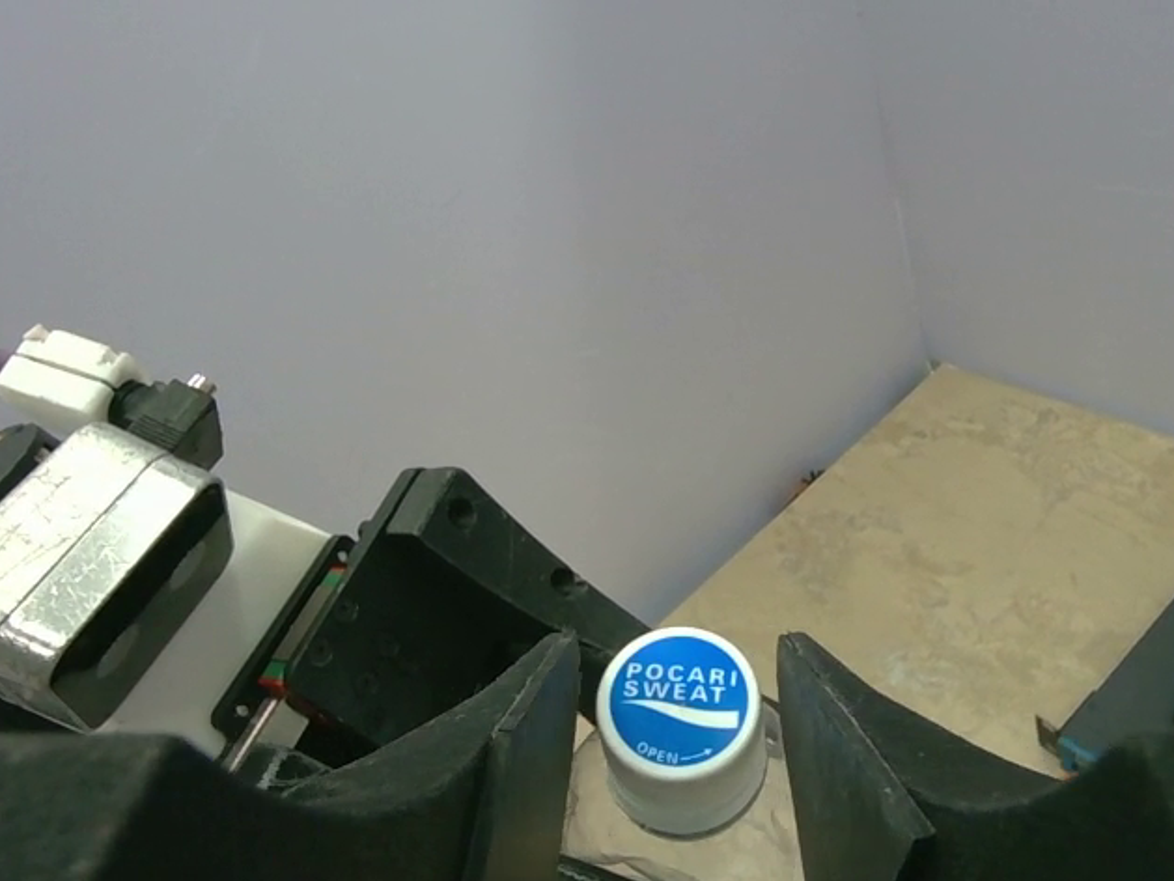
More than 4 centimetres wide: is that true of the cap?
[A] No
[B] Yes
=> A
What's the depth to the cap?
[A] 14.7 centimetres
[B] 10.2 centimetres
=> A
